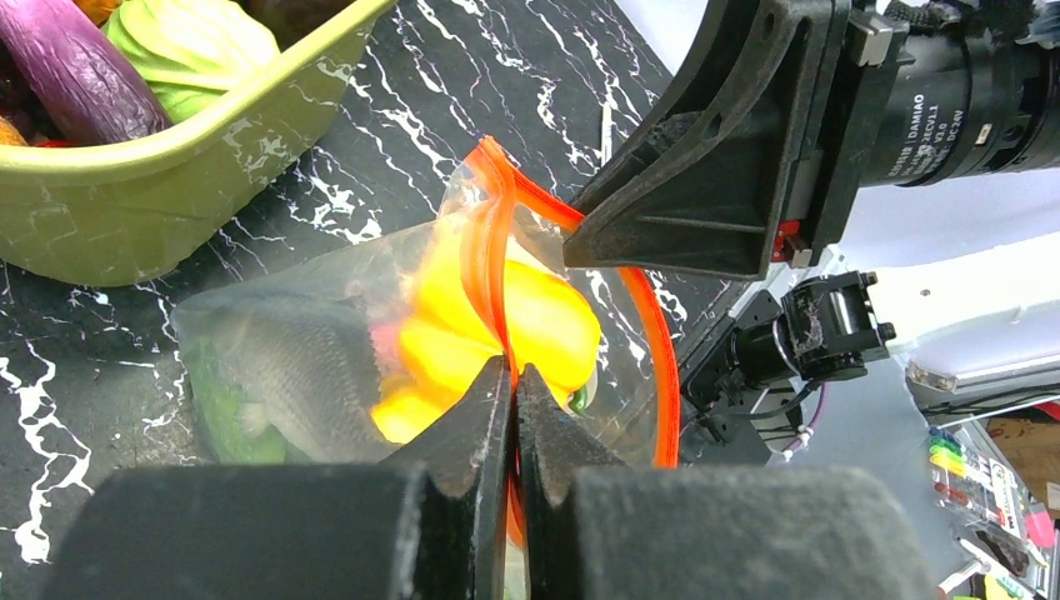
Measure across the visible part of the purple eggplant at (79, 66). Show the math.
True size ~ 4.0 cm
Edges: (36, 96), (112, 45)
Apparent size = sqrt((112 - 36)**2 + (96 - 45)**2) = 92 px
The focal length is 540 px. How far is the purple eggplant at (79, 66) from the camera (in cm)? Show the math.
Distance from the camera = focal length * true size / apparent size = 540 * 4.0 / 92 = 23.5 cm
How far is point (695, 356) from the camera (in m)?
0.53
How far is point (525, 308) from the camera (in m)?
0.22
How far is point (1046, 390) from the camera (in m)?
0.62
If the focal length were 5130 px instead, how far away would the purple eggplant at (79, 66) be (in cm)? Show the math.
Distance from the camera = focal length * true size / apparent size = 5130 * 4.0 / 92 = 223.0 cm
